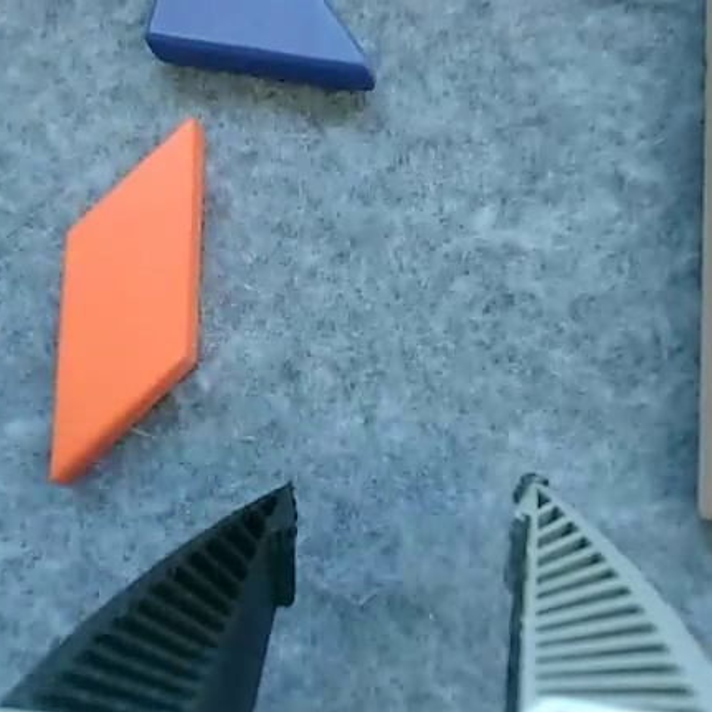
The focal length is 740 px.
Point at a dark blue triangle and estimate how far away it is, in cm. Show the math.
Pixel: (261, 37)
Opposite edges: (149, 45), (359, 45)
Apparent span = 359 - 149 = 210 px
Actual span ≈ 4.2 cm
Distance = focal length · actual span / apparent span = 740 · 4.2 / 210 = 14.8 cm
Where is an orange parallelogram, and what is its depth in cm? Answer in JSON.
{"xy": [129, 298], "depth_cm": 14.0}
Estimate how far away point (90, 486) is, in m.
0.14
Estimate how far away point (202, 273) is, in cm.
14.7
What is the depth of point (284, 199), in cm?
14.8
